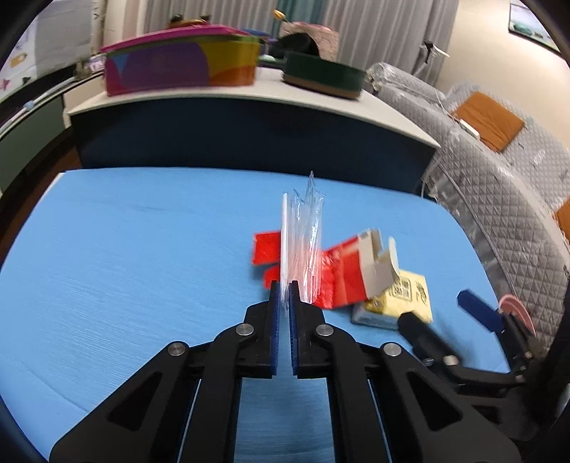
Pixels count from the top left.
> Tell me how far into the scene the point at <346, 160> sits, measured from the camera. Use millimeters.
The camera is 280 millimeters from the point at <346, 160>.
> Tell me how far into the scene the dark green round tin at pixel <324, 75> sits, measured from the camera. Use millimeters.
The camera is 263 millimeters from the dark green round tin at pixel <324, 75>.
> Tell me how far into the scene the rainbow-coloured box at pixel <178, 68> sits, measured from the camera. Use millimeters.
The camera is 197 millimeters from the rainbow-coloured box at pixel <178, 68>.
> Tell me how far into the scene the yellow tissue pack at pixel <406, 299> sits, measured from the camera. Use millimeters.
The camera is 155 millimeters from the yellow tissue pack at pixel <406, 299>.
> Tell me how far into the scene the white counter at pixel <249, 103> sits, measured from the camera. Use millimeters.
The camera is 219 millimeters from the white counter at pixel <249, 103>.
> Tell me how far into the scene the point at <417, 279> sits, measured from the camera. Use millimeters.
The camera is 173 millimeters from the point at <417, 279>.
